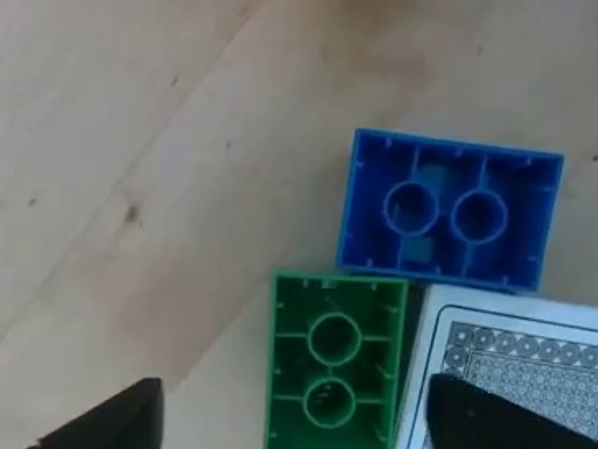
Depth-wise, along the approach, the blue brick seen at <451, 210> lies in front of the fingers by 2.5 centimeters.
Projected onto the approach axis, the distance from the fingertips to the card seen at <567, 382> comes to 2.3 centimeters.
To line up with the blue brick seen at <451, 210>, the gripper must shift right.
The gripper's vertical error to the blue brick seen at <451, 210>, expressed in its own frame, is 3.3 centimeters up.
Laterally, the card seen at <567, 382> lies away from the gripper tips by 7.2 centimeters to the right.
